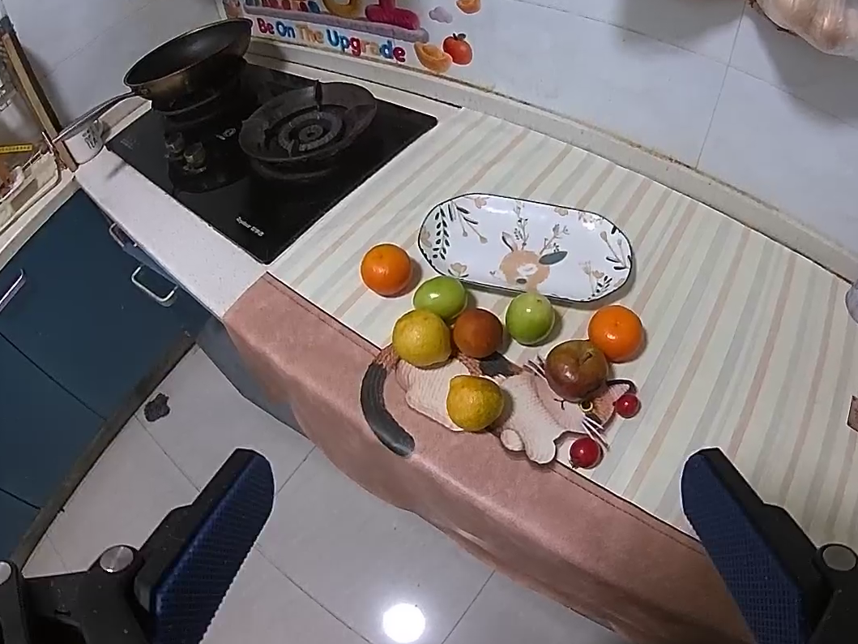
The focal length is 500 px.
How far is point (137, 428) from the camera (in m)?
1.317
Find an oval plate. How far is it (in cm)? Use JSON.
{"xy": [483, 240], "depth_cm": 66.9}
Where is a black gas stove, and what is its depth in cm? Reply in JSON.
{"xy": [186, 148], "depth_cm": 78.0}
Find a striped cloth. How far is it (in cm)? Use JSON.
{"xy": [753, 361], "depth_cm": 55.8}
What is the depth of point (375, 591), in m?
1.080
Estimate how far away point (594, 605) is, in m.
0.524
